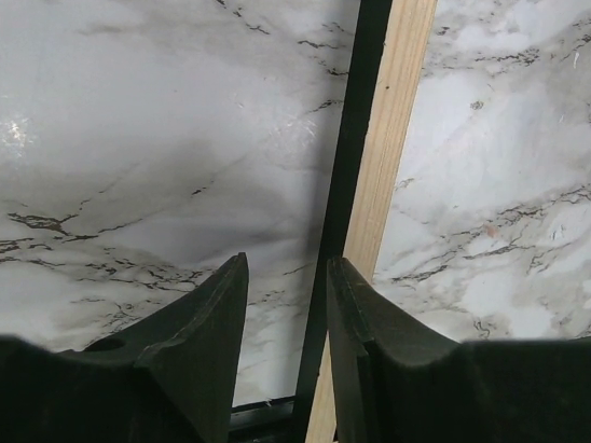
Question: Is the surface at <493, 67> farther from the camera than the surface at <110, 150>, or is it the other way around?
A) the surface at <110, 150> B) the surface at <493, 67>
Answer: B

Question: Checking: how far is the surface at <479, 0> from the surface at <538, 192>?
A) 4.0 inches B) 2.4 inches
Answer: A

Question: How far apart, point to point, are the surface at <94, 128> and the surface at <211, 356>?
A) 3.0 inches B) 1.5 inches C) 6.0 inches
Answer: A

